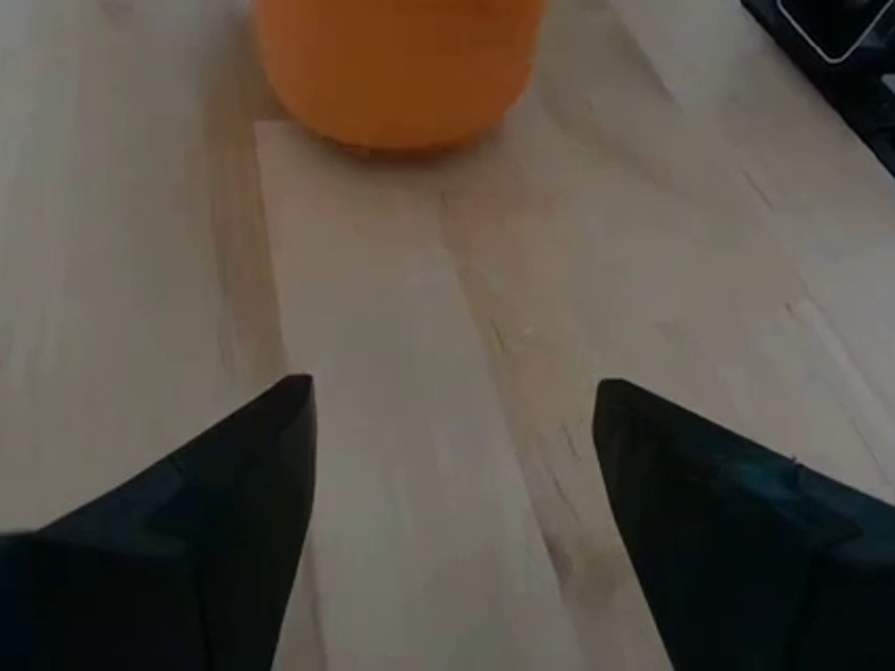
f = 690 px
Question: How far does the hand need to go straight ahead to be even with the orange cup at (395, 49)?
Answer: Estimated 7.0 centimetres.

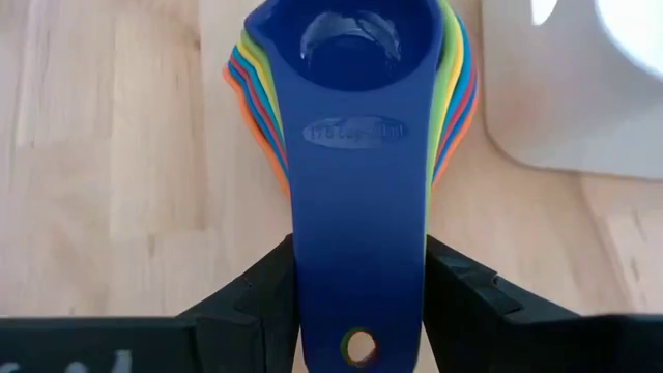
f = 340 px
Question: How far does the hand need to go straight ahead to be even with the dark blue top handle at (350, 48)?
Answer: Estimated 0.8 centimetres.

